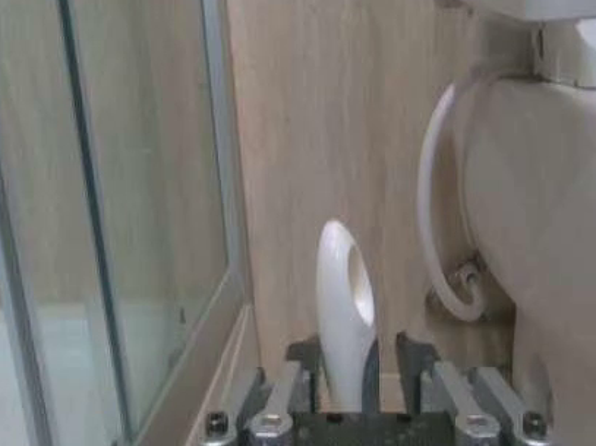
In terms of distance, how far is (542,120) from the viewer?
414 millimetres

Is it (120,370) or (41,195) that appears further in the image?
(120,370)

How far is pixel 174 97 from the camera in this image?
675 millimetres

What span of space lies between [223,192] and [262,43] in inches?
7.45

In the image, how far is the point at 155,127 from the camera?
0.605 metres

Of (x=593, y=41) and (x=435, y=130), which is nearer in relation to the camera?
(x=593, y=41)

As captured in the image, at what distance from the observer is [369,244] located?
0.765m

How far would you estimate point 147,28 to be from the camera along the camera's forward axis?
1.898 ft

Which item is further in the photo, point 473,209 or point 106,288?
point 473,209

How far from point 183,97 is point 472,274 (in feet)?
1.586

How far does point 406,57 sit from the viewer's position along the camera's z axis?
0.720m

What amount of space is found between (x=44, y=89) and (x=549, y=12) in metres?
0.360

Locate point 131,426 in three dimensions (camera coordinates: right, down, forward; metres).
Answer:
(-0.161, 0.148, 0.479)

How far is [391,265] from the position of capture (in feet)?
2.527

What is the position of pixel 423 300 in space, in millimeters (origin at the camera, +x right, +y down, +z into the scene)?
(208, 95, 766)

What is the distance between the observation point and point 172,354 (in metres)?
0.591

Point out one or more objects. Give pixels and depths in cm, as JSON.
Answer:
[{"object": "toilet brush", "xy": [346, 312], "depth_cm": 16.8}]

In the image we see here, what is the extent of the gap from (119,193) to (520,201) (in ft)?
1.332
